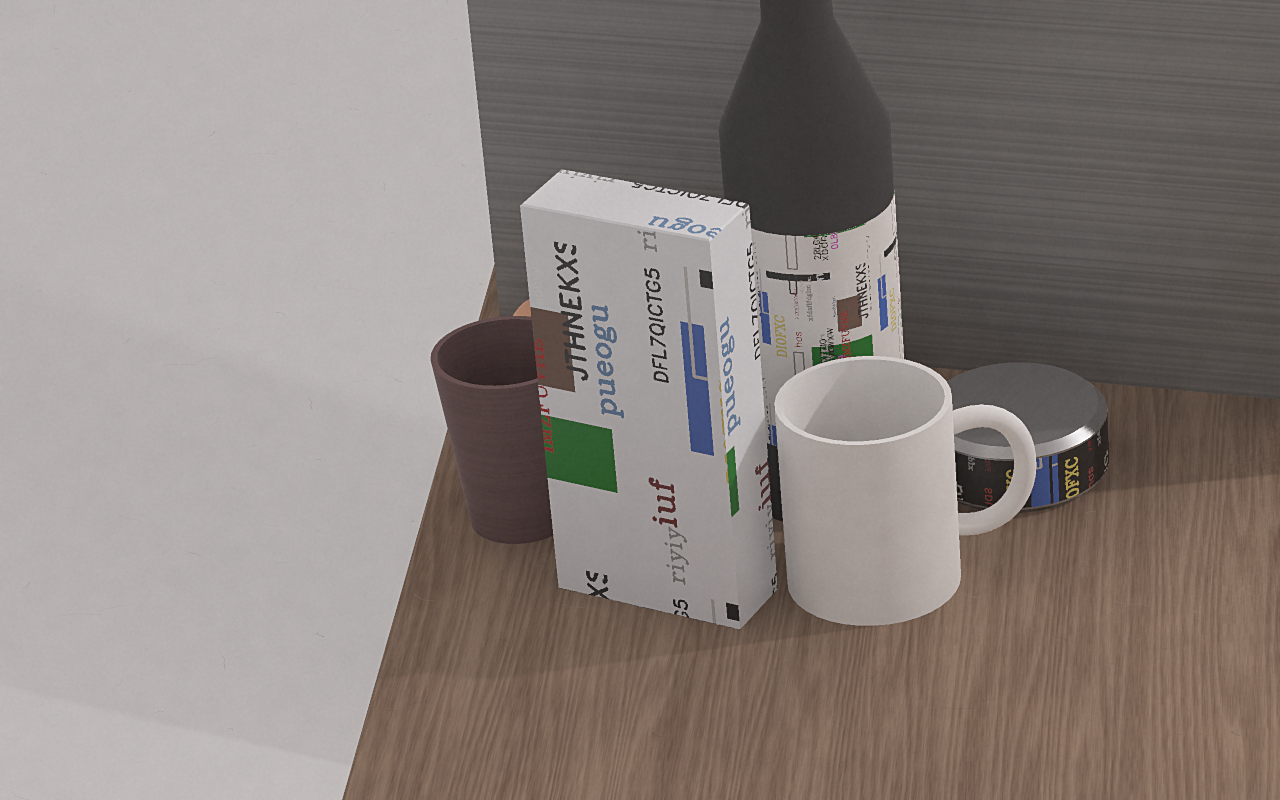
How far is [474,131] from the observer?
421.7 cm

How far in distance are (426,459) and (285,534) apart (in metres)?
0.143

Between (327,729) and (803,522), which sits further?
(327,729)

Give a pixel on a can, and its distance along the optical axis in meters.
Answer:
[1051,423], 2.172 meters

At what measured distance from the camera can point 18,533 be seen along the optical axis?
3677mm

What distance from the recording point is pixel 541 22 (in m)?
2.268

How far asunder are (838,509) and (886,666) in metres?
0.071

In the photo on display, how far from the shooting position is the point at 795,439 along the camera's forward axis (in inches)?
81.55

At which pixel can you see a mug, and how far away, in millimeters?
[881, 487], 2067 millimeters

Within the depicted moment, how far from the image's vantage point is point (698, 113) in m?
2.266

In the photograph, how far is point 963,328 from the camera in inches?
89.73

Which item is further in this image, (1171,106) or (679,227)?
(1171,106)

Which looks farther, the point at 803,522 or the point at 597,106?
the point at 597,106

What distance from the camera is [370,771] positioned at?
2033mm

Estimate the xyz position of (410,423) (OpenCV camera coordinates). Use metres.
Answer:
(-0.181, 0.019, 3.778)

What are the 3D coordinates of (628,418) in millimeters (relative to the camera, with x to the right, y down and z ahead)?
(-5, 8, 2079)

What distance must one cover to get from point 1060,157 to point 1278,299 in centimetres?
12.1

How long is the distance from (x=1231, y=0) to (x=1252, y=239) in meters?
0.121

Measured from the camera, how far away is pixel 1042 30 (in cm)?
218.6
